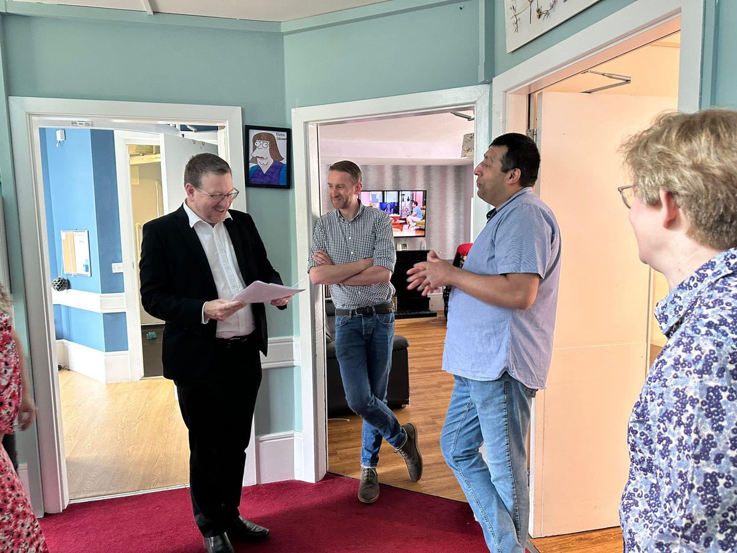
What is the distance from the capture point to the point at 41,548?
1354mm

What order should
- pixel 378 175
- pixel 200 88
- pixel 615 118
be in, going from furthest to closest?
pixel 378 175, pixel 200 88, pixel 615 118

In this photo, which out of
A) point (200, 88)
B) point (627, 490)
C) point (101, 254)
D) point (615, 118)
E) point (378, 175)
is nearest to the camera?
point (627, 490)

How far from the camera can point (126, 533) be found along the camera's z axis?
2.43 m

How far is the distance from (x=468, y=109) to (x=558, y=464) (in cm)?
173

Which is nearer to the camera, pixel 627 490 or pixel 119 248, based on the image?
pixel 627 490

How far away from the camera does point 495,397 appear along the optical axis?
5.64ft

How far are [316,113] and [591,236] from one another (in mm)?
1499

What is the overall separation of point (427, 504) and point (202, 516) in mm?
1139

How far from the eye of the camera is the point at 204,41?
265 centimetres

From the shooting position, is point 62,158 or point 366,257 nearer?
point 366,257

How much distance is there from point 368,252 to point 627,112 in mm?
1343

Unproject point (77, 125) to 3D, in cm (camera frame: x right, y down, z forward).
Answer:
(-162, -84, 288)

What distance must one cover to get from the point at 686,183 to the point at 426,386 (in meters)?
4.11

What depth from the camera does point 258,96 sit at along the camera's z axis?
2.75 meters

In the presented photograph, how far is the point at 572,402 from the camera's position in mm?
2342

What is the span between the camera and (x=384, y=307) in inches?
106

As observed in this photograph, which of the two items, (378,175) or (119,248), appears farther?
(378,175)

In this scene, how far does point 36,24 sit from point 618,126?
8.90ft

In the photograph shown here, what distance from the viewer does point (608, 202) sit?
7.53 feet

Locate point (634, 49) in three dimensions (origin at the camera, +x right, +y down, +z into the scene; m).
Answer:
(0.87, -0.75, 1.70)

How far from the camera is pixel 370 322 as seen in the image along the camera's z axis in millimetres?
2658

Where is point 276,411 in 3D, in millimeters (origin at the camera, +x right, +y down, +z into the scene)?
(-521, 765, 2936)
